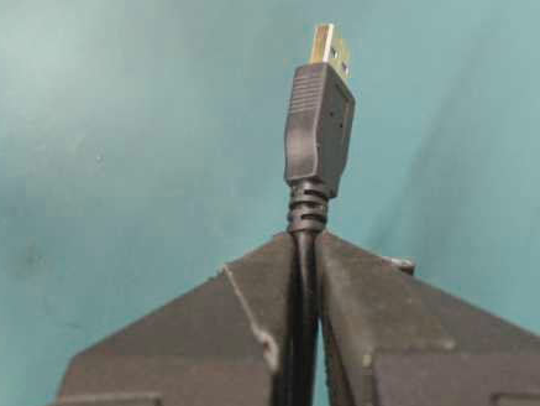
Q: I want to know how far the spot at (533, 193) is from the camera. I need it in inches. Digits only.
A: 9.2
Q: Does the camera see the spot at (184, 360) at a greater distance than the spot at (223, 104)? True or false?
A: false
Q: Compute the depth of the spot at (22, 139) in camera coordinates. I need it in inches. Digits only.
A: 8.5
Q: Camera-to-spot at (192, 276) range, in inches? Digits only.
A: 8.2
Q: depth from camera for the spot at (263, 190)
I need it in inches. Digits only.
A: 8.7
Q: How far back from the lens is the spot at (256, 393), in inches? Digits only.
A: 2.9
